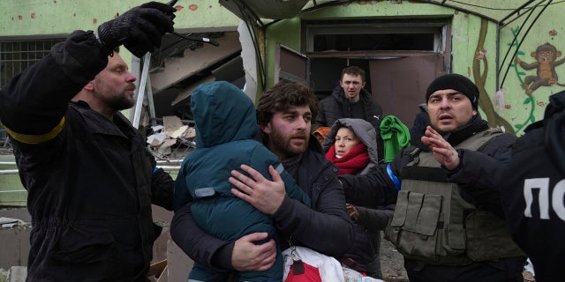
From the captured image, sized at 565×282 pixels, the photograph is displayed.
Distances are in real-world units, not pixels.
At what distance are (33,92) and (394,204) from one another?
223cm

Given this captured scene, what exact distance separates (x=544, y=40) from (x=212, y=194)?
583 cm

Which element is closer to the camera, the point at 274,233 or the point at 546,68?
the point at 274,233

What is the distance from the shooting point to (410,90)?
6.21m

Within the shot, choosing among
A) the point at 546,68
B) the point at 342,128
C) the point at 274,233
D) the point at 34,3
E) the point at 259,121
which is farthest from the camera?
the point at 34,3

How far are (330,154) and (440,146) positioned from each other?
129cm

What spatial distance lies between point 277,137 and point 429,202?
81 centimetres

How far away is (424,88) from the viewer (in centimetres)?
612

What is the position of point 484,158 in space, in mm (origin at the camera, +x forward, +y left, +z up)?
(1860, -861, -73)

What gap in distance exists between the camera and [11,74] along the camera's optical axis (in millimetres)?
7391

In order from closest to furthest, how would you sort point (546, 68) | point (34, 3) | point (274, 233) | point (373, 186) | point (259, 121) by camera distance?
1. point (274, 233)
2. point (259, 121)
3. point (373, 186)
4. point (546, 68)
5. point (34, 3)

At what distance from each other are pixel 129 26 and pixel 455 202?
1575mm

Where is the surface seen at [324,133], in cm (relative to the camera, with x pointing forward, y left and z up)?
(393, -38, 7)

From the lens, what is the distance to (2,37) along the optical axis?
7188mm

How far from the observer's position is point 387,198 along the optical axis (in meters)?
2.58

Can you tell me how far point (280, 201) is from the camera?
5.33 feet

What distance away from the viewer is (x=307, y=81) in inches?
250

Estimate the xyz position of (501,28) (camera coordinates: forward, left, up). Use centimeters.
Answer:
(591, -298, 153)

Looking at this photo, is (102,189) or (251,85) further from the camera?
(251,85)

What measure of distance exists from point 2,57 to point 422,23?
6.94 metres

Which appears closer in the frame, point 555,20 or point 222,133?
point 222,133

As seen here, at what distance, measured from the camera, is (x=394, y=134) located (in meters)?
3.40

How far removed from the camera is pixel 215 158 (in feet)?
5.58
